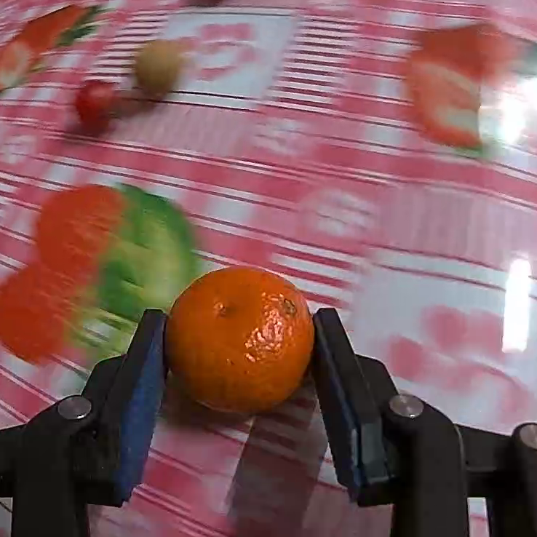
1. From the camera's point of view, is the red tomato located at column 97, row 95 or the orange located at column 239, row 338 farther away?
the red tomato
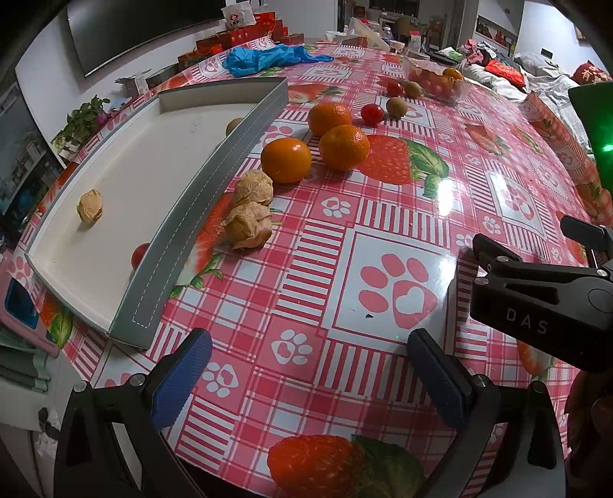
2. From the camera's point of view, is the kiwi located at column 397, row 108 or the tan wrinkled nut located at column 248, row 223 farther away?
the kiwi
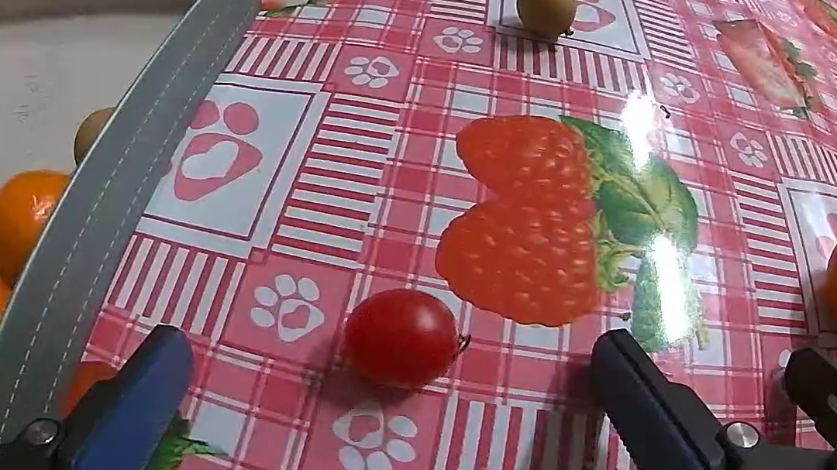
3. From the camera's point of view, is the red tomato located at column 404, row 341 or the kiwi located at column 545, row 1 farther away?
the kiwi
